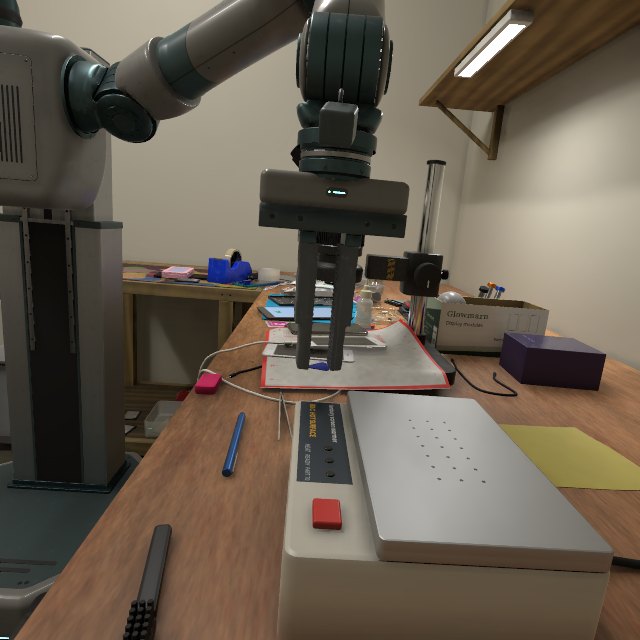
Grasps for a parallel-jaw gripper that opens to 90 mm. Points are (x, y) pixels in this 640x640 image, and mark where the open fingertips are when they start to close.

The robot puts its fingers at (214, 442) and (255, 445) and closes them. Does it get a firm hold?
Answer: Yes

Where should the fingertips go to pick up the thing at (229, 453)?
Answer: [[219, 441], [250, 443]]

